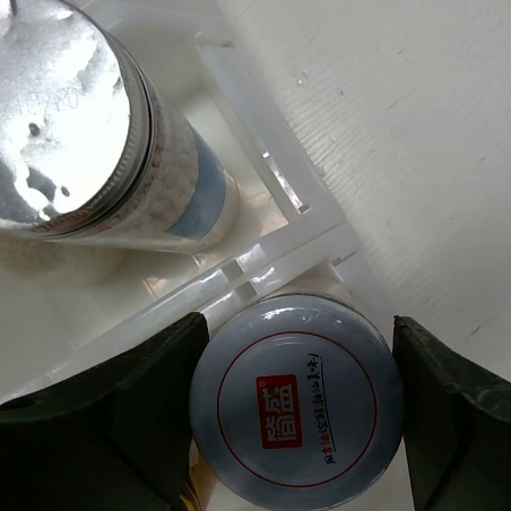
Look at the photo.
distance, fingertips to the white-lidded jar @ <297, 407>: 4 centimetres
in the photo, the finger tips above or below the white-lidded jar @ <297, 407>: above
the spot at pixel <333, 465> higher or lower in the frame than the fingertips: lower
